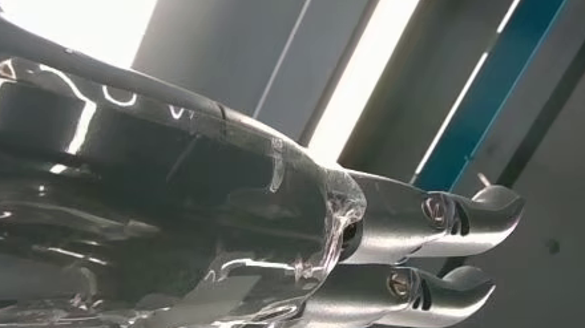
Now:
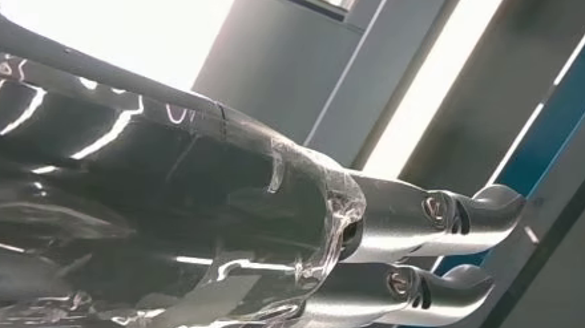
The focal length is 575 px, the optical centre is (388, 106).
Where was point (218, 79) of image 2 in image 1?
[163, 46]
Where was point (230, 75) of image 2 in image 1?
[175, 41]
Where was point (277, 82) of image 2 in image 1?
[224, 47]
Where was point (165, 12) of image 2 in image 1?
out of view
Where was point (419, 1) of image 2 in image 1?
out of view
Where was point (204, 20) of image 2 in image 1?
out of view
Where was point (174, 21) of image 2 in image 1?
out of view
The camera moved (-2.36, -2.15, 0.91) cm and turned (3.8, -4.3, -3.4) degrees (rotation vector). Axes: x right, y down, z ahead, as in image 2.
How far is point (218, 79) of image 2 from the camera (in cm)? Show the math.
Same point in image 1: (163, 46)
Lens distortion: small
With the camera's turn undone = (163, 46) rotated by (-3.8, 4.3, 3.4) degrees = (215, 74)
Disparity in y = 74 - 79 = -5 px, too small to triangulate
Estimated depth ≈ 270.4 cm
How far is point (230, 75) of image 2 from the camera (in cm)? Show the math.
Same point in image 1: (175, 41)
Lens distortion: small
With the camera's turn undone = (175, 41) rotated by (-3.8, 4.3, 3.4) degrees = (227, 70)
Disparity in y = 70 - 75 = -5 px, too small to triangulate
Estimated depth ≈ 271.9 cm
